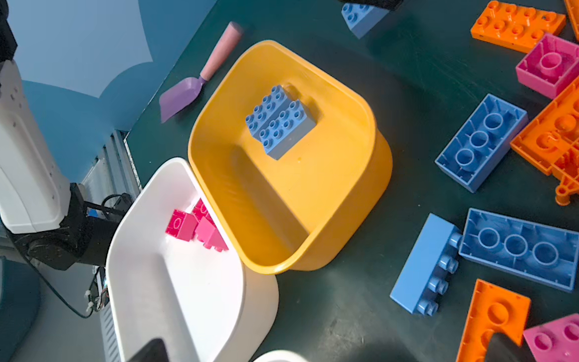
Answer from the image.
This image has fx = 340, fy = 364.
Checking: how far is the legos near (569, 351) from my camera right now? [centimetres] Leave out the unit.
17.5
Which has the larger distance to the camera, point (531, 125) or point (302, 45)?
point (302, 45)
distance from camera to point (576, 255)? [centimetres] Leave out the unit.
18.3
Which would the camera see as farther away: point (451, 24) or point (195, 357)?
point (195, 357)
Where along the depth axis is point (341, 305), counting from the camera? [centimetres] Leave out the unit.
29.3
